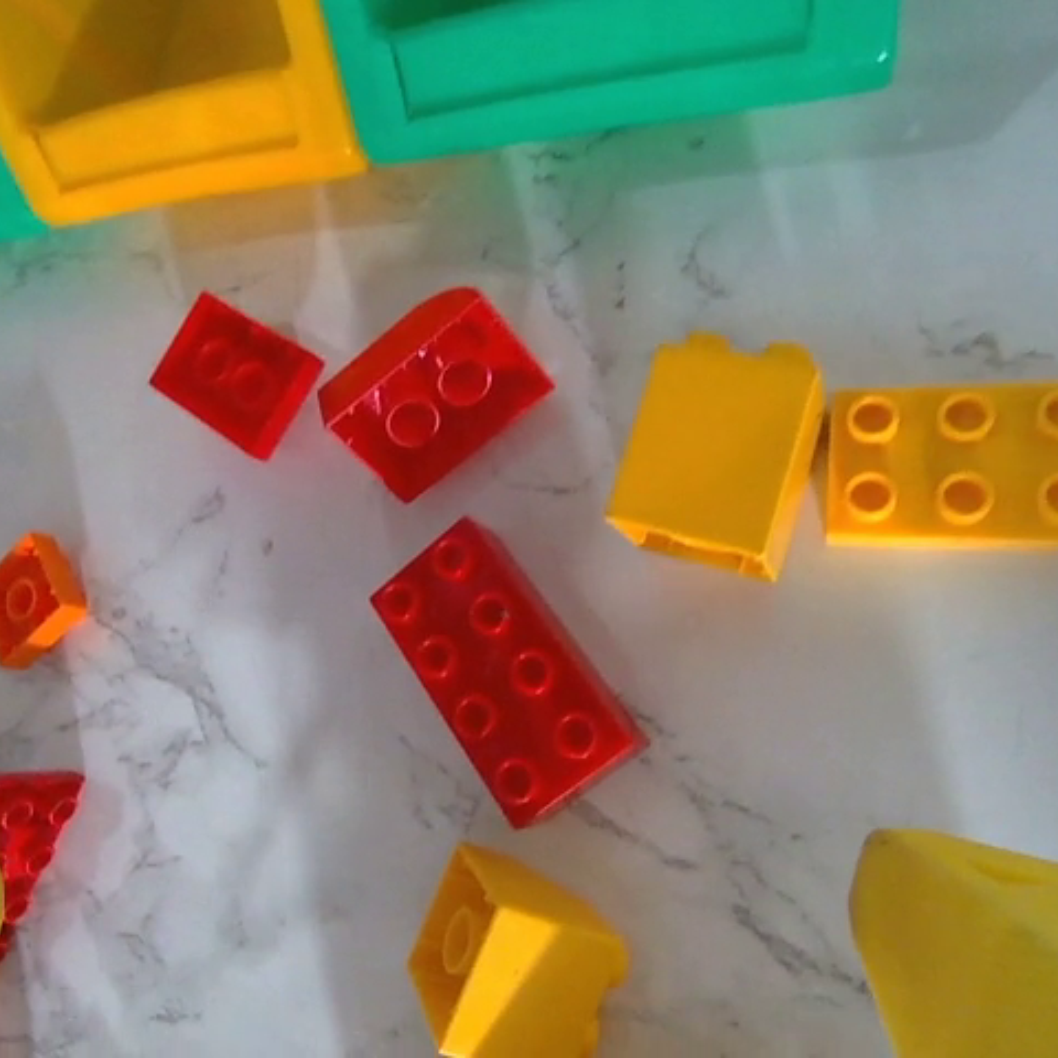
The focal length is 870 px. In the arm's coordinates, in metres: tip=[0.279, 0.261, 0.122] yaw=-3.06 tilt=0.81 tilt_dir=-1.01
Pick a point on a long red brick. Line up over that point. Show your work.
Long red brick: at (505, 668)
Where the gripper would land: (651, 824)
Error right in the image ≈ -0.023 m
Error up in the image ≈ 0.033 m
Image right, in the arm's axes = (cos(yaw), sin(yaw)) = (cos(-3.06), sin(-3.06)) = (-0.997, -0.082)
Image up, in the arm's axes = (-sin(yaw), cos(yaw)) = (0.082, -0.997)
Move = error right * image right + error up * image up = -0.023 * (-0.997, -0.082) + 0.033 * (0.082, -0.997) = (0.026, -0.031) m
New position = tip + move = (0.279, 0.261) + (0.026, -0.031) = (0.305, 0.230) m
Distance to move = sqrt(0.026^2 + (-0.031)^2) = 0.040 m
Lined up already (within 0.02 m)? 0.040 >= 0.02, so no
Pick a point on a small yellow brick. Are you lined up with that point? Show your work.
Small yellow brick: at (512, 953)
Where the gripper would land: (651, 824)
Error right in the image ≈ -0.022 m
Error up in the image ≈ -0.023 m
Image right, in the arm's axes = (cos(yaw), sin(yaw)) = (cos(-3.06), sin(-3.06)) = (-0.997, -0.082)
Image up, in the arm's axes = (-sin(yaw), cos(yaw)) = (0.082, -0.997)
Move = error right * image right + error up * image up = -0.022 * (-0.997, -0.082) + (-0.023) * (0.082, -0.997) = (0.020, 0.025) m
New position = tip + move = (0.279, 0.261) + (0.020, 0.025) = (0.299, 0.286) m
Distance to move = sqrt(0.020^2 + 0.025^2) = 0.032 m
Lined up (within 0.02 m)? 0.032 >= 0.02, so no
